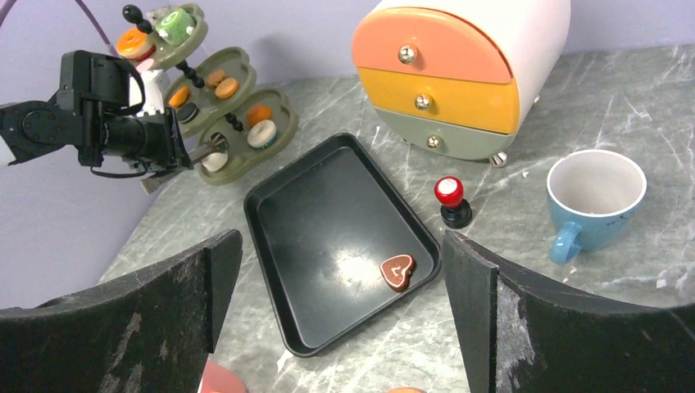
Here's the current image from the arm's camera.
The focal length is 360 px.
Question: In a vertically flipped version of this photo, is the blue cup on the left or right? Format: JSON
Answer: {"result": "right"}

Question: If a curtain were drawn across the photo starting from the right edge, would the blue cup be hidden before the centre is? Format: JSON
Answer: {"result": "yes"}

